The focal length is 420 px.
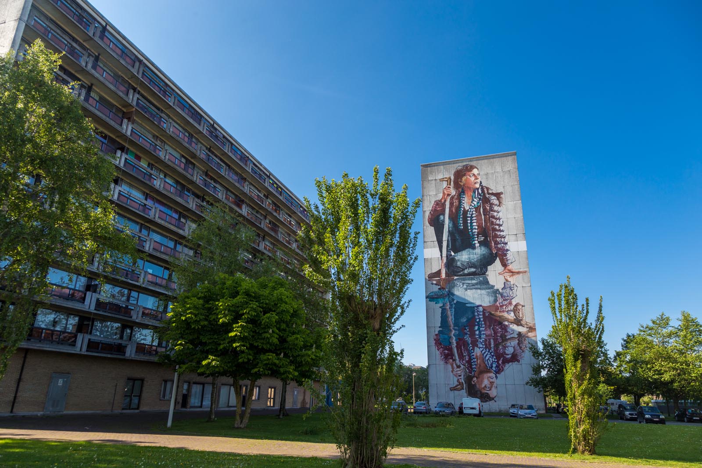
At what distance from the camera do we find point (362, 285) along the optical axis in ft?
41.4

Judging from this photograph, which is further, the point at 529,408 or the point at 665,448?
the point at 529,408

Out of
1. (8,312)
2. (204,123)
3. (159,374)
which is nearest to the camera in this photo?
(8,312)

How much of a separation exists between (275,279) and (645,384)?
174ft

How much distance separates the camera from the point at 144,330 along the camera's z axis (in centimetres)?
3512

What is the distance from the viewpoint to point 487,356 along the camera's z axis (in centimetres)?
5853

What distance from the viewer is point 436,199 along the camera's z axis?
66938 mm

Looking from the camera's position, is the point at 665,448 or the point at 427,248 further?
the point at 427,248

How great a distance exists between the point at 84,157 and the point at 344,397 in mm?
15466

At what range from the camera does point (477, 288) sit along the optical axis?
61.3 metres

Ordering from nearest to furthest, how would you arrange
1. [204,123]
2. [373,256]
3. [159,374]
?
[373,256] → [159,374] → [204,123]

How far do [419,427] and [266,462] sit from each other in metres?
19.2

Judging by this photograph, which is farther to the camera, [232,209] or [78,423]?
[232,209]

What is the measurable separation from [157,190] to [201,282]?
1061 cm

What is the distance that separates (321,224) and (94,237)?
494 inches

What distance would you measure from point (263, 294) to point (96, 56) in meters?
23.8

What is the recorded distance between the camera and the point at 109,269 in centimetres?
2208

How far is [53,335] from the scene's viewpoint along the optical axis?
27.6 metres

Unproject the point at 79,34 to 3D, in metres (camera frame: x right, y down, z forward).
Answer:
(-19.83, -14.59, 30.67)

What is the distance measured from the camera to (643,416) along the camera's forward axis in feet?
139

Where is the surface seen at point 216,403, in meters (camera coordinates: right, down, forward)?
(-13.04, 16.46, 40.69)

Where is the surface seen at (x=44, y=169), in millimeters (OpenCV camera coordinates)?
(-12419, -2610, 16984)

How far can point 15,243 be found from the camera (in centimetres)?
1596
